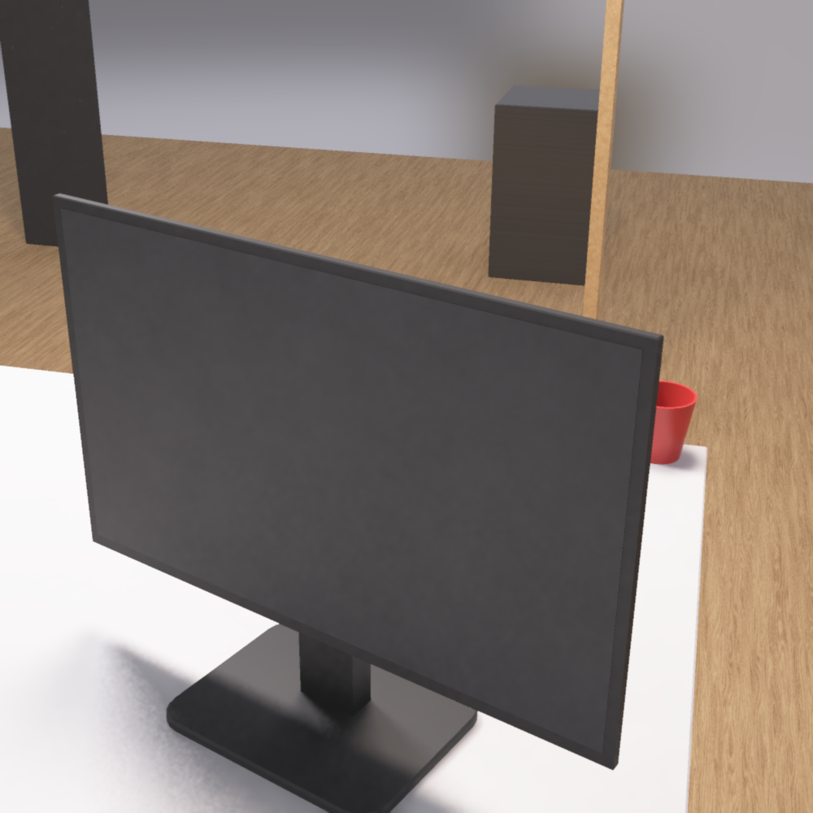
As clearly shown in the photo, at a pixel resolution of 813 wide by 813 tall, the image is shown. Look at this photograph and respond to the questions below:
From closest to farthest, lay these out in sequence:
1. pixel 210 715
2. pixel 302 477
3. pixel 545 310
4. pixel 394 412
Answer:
pixel 545 310
pixel 394 412
pixel 302 477
pixel 210 715

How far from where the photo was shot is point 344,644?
96.0 centimetres

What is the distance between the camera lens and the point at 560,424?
76.8cm

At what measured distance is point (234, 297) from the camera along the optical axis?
2.934ft

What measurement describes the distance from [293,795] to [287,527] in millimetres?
204

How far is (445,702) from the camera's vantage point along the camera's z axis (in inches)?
40.04

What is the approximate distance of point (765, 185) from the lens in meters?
5.45

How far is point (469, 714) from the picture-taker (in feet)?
3.29

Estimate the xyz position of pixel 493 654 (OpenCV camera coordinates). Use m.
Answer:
(0.062, 0.177, 0.871)

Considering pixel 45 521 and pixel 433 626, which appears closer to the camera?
pixel 433 626

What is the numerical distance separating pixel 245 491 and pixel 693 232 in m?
4.10

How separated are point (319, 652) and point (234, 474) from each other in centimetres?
16.4

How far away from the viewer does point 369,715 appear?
1000 millimetres

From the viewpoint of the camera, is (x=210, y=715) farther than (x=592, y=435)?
Yes

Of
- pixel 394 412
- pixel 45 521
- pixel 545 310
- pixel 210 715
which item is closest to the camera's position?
pixel 545 310

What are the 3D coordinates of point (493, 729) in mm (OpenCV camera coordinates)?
(72, 265, 1001)

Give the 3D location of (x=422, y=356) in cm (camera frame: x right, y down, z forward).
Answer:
(1.1, -3.3, 81.2)

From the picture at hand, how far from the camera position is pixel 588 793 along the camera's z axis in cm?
93.5

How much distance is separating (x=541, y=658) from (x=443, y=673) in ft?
0.31

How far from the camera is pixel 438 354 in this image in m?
0.80

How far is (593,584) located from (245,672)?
38.0 cm

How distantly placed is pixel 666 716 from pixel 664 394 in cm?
52.2
